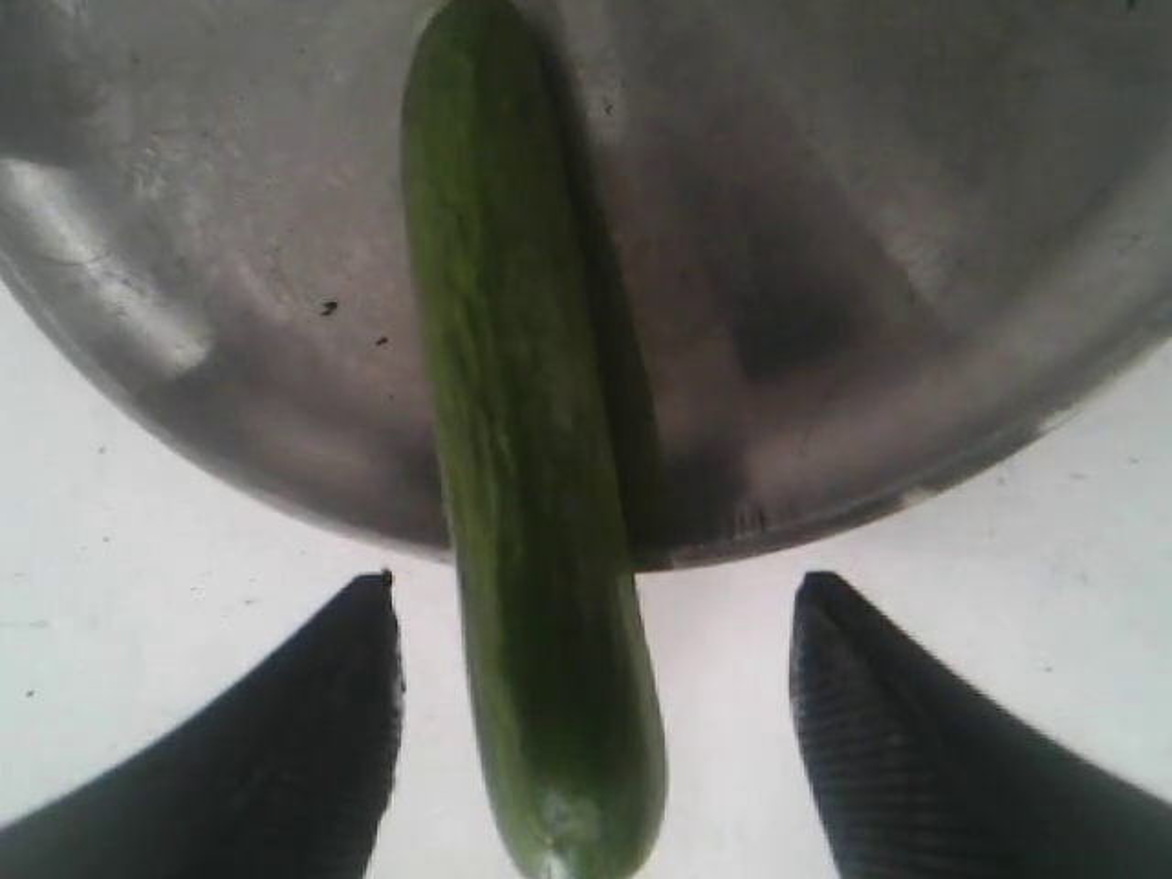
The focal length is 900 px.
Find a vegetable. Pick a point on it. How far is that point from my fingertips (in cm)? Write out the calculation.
Where the fingertips would meet: at (595, 638), depth ≈ 12.0 cm
Vegetable: at (533, 460), depth ≈ 15.2 cm
Forward = object depth - fingertip depth = 15.2 - 12.0 = 3.2 cm
Right of the fingertips ≈ -1.0 cm
Down from the fingertips ≈ -2.1 cm
Total distance = sqrt(forward^2 + right^2 + down^2) = sqrt(3.2^2 + (-1.0)^2 + (-2.1)^2) = 4.0 cm
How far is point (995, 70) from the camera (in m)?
0.156
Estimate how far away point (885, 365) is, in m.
0.164
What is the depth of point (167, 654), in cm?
21.4
